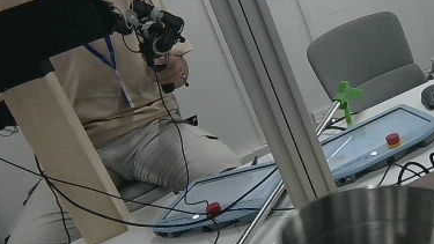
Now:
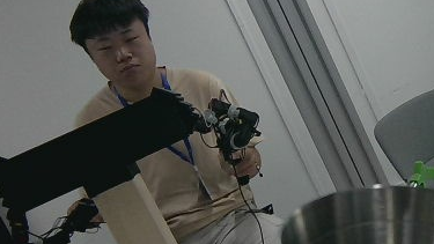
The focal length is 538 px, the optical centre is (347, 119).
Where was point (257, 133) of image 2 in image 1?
[181, 39]
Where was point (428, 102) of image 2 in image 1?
[363, 26]
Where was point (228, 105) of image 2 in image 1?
[151, 7]
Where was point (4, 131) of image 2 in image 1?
out of view
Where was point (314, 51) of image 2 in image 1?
out of view
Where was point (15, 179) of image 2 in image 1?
out of view
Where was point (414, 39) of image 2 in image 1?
out of view
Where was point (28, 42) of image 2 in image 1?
out of view
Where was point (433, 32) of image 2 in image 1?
out of view
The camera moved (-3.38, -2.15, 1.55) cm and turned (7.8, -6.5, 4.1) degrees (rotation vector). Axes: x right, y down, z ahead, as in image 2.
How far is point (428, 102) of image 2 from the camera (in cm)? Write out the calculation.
Match in image 1: (363, 26)
Lens distortion: small
With the camera's turn undone = (363, 26) rotated by (-7.8, 6.5, -4.1) degrees = (420, 97)
Disparity in x = 420 − 428 = -8 px, too small to triangulate
Depth ≈ 216.3 cm
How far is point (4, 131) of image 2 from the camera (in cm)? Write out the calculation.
Match in image 1: out of view, so can't triangulate
Depth ≈ 228.4 cm
